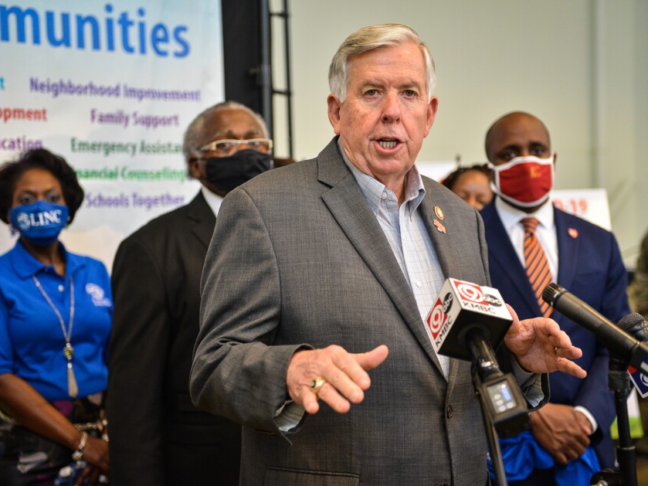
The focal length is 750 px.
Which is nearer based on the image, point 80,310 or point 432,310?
point 432,310

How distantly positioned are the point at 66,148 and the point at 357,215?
2.57m

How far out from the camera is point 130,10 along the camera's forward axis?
4157mm

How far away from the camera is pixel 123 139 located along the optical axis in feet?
13.6

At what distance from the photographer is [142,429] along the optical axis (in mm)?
2716

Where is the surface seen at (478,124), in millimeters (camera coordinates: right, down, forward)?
(1550, -1186, 7550)

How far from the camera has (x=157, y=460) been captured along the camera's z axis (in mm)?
2732

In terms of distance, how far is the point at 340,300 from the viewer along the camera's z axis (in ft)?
5.90

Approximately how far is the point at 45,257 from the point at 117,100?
40.7 inches

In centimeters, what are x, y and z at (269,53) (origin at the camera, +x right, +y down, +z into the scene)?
(-34, -116, 460)

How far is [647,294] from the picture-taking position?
5.10 meters

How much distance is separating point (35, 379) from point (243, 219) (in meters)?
1.88

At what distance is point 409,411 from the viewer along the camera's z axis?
5.96 ft

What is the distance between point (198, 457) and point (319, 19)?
15.1 ft

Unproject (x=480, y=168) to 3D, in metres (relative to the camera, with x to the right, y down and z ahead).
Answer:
(0.97, -0.47, 4.67)

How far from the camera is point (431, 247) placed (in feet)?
6.73

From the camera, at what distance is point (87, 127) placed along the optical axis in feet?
13.2

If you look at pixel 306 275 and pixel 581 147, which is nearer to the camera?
pixel 306 275

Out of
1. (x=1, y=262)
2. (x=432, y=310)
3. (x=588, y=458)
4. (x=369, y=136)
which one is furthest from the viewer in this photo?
(x=1, y=262)

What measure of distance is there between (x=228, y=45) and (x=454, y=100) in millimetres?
3417

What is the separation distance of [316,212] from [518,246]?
1495 millimetres

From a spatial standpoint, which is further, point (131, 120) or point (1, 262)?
point (131, 120)

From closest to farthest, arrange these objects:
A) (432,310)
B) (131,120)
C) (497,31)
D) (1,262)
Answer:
1. (432,310)
2. (1,262)
3. (131,120)
4. (497,31)
